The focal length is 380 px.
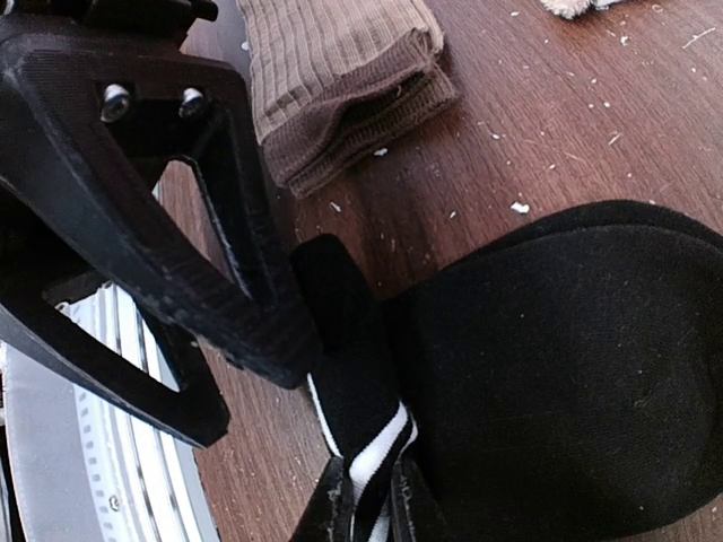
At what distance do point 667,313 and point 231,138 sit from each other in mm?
106

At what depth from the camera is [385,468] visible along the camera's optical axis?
0.263 feet

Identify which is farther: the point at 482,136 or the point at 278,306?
the point at 482,136

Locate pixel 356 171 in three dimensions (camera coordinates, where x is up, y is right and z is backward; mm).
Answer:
(33, -4, -126)

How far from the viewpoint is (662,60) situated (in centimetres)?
8.0

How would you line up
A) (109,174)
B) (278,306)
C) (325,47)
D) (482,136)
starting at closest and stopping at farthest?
(109,174) → (278,306) → (482,136) → (325,47)

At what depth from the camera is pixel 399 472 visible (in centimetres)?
8.1

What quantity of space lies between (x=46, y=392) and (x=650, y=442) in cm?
40.7

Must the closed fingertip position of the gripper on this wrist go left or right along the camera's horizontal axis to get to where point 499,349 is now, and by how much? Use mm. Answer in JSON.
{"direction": "right", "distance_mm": 30}

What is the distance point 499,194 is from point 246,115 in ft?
0.230

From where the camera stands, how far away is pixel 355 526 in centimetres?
7.3

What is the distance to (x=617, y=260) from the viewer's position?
75 mm

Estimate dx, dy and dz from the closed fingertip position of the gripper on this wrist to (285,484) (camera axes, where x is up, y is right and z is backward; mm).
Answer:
(-20, -30, -25)

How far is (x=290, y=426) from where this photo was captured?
0.120 metres

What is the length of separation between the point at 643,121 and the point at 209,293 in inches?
4.54

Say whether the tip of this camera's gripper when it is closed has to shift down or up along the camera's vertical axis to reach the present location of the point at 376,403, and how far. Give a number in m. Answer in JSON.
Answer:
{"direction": "up", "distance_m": 0.023}

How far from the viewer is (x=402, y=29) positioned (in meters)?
0.123

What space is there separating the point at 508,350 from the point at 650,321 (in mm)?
35

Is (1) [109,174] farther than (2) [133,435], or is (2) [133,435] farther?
(2) [133,435]

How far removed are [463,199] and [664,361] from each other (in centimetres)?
6.9

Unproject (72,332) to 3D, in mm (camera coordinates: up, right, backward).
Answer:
(-14, -64, -65)

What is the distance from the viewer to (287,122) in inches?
5.42

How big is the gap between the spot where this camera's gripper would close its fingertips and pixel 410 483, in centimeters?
2.0

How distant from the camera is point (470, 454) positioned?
3.34 inches

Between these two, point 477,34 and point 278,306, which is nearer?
point 278,306

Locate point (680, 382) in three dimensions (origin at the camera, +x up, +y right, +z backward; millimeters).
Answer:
(-25, 68, -61)

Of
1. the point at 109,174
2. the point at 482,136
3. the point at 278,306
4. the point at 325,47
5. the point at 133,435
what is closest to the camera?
the point at 109,174
